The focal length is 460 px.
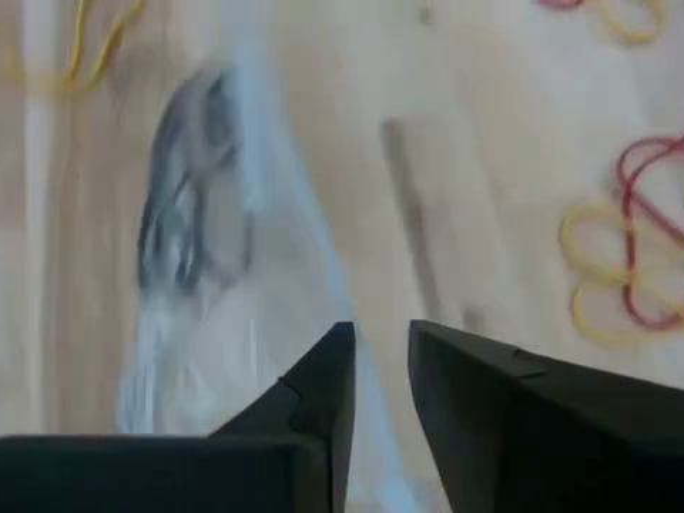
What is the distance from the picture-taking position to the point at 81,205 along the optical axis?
0.731 ft

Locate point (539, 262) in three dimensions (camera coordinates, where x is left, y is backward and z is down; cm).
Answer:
(-9.1, -21.3, 0.3)

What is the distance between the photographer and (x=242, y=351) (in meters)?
0.203

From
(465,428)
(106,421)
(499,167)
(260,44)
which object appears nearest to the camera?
(465,428)

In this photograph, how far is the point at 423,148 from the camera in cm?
22.9

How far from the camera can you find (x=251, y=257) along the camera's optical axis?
21.5 cm

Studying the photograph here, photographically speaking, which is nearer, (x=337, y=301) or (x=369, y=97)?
(x=337, y=301)

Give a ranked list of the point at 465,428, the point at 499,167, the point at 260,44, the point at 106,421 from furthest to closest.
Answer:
the point at 260,44 > the point at 499,167 > the point at 106,421 > the point at 465,428

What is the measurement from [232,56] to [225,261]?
0.113 meters

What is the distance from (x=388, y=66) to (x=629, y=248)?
5.81 inches

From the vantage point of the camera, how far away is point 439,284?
0.691ft

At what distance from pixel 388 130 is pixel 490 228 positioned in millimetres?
70

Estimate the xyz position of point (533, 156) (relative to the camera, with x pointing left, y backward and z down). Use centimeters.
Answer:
(-9.4, -22.7, -4.9)

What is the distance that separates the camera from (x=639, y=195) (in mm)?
220

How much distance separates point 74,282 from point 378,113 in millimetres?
168

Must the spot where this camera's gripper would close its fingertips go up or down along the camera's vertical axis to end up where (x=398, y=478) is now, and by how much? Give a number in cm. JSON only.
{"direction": "down", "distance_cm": 7.2}

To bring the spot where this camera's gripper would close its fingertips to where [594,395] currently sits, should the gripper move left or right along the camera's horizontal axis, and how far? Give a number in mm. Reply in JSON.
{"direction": "right", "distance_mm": 22}

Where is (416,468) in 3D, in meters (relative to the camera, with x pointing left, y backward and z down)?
(-0.031, -0.190, 0.087)

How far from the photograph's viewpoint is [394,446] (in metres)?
0.192

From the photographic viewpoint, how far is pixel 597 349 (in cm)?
20.2

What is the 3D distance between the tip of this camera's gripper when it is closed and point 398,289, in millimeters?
102

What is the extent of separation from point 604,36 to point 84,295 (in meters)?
0.294

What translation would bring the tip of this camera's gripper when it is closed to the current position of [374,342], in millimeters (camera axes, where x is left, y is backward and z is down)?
(-5, -95, 19)

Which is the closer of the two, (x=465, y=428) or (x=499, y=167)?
(x=465, y=428)

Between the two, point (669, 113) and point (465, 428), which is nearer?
point (465, 428)

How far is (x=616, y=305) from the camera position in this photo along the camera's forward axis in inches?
8.14

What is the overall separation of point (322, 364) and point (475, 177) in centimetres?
16.9
